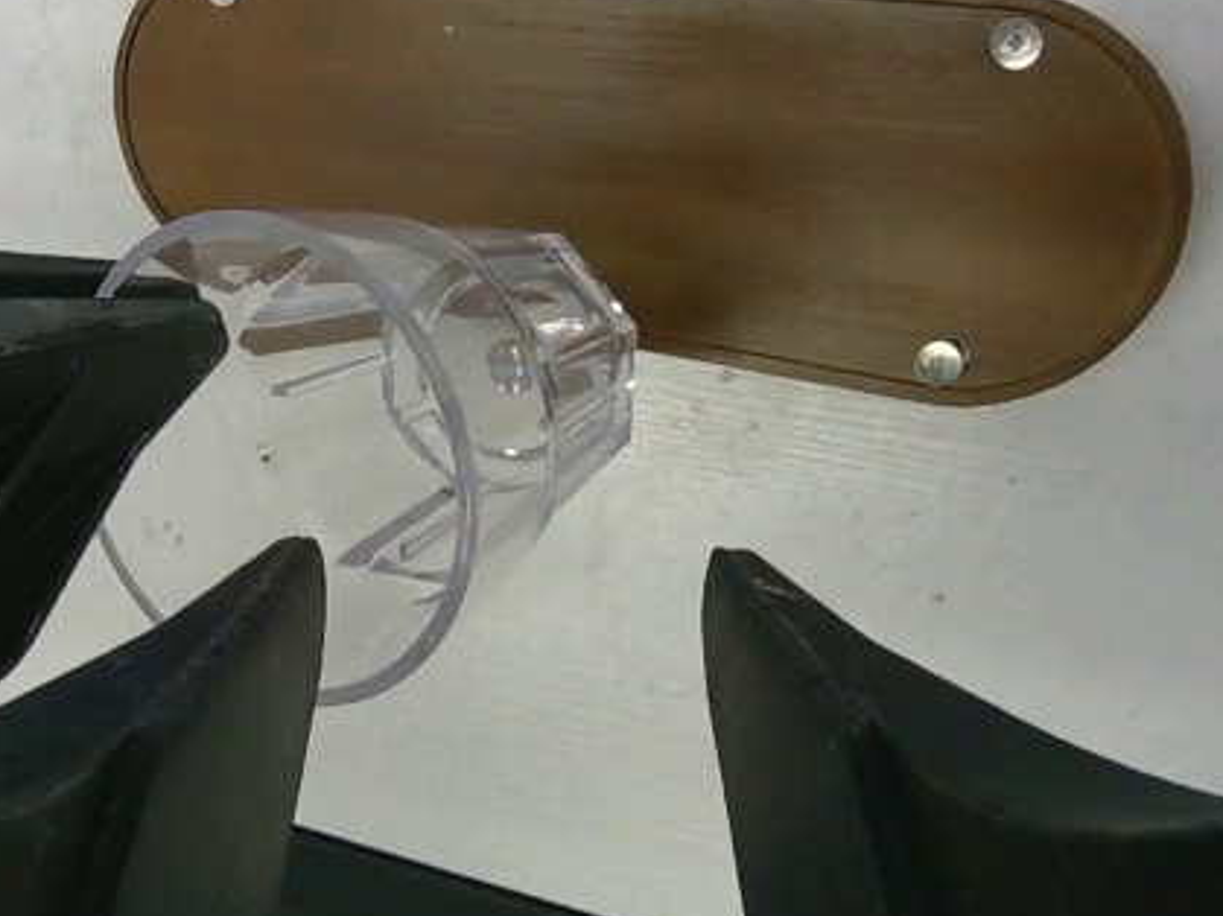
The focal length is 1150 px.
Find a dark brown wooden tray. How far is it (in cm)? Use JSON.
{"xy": [807, 173], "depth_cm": 28.9}
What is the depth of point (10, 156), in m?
0.427
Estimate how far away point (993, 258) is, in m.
0.277
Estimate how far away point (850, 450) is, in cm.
33.1
